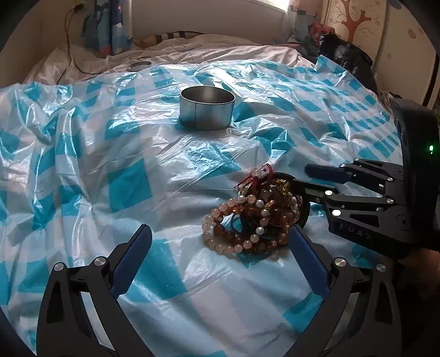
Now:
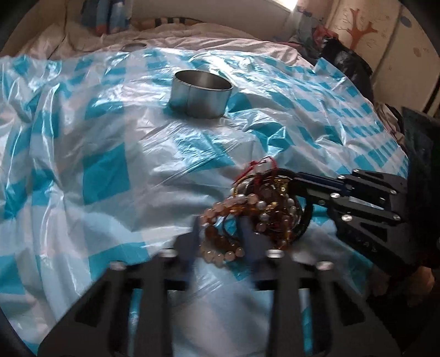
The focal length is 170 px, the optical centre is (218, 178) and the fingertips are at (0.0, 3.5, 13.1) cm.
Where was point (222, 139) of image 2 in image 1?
[229, 148]
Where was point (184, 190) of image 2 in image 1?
[197, 194]
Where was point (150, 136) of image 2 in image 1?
[165, 151]
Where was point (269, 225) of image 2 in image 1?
[271, 220]
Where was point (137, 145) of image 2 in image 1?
[154, 160]
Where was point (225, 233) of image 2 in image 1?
[233, 229]
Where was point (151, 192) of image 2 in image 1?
[169, 198]
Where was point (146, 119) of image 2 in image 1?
[160, 136]
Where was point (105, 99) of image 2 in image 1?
[121, 120]
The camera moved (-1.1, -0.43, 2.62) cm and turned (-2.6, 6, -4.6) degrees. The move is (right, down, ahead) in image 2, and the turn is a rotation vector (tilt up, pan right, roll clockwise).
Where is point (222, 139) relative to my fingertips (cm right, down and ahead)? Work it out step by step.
Match in image 1: (229, 148)
Lens distortion: small
Corrected for the turn = (229, 148) rotated by (2.6, -6, 4.6) degrees = (214, 140)
Shift in x = 214 - 222 = -8 px, too small to triangulate
Depth by eye ≈ 21.1 cm
Right of the camera ≈ 0.5 cm
Down from the camera ≈ -5.0 cm
Offset = (right, down, depth) - fingertips = (0.5, -5.0, 21.1) - (0.0, 3.5, 13.1) = (0.5, -8.5, 8.0) cm
Between the fingers? no
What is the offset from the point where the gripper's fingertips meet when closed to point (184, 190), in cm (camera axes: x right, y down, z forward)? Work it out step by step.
Match in image 1: (197, 194)
Lens distortion: small
Corrected for the turn = (197, 194) rotated by (2.6, -6, 4.6) degrees = (178, 184)
Shift in x = 178 - 184 = -6 px, too small to triangulate
Depth by eye ≈ 15.6 cm
Right of the camera = (x - centre x) · depth / focal length = (184 - 218) · 15.6 / 170 = -3.1 cm
Down from the camera = (y - centre y) · depth / focal length = (190 - 178) · 15.6 / 170 = 1.1 cm
Offset = (right, down, depth) - fingertips = (-3.1, 1.1, 15.6) - (0.0, 3.5, 13.1) = (-3.1, -2.4, 2.5) cm
Between the fingers? no
